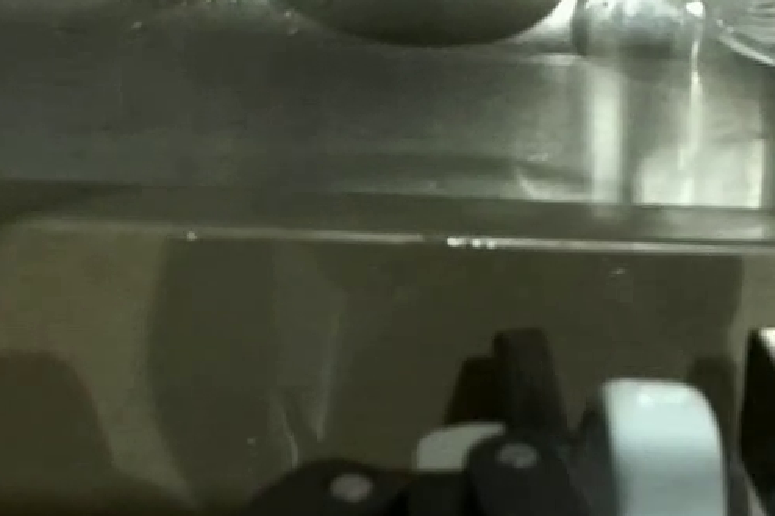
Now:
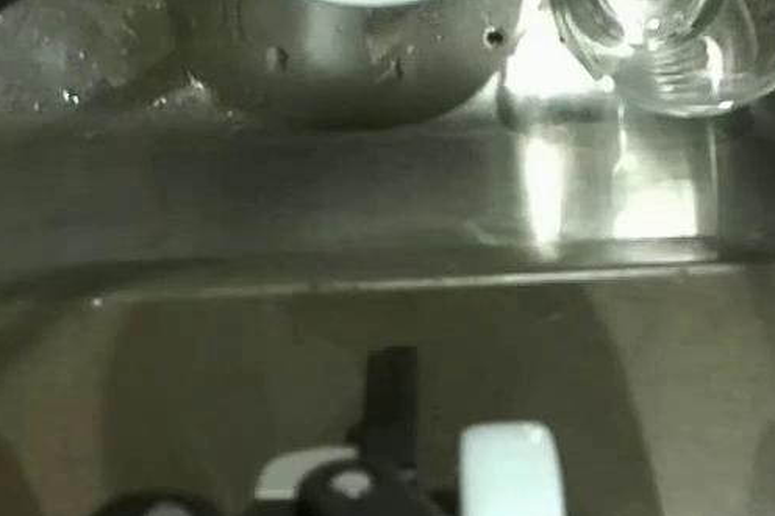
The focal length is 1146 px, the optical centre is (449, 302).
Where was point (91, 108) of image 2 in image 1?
out of view
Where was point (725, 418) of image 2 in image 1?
out of view
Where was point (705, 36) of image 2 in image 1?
out of view
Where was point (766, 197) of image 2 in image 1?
out of view
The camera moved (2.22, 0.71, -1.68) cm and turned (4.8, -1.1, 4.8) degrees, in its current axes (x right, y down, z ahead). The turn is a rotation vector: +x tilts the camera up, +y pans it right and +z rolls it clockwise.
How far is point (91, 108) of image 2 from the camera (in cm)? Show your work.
In image 1: out of view, so can't triangulate
Estimated depth ≈ 36.2 cm
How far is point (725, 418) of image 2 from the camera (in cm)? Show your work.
In image 1: out of view, so can't triangulate
Estimated depth ≈ 20.3 cm
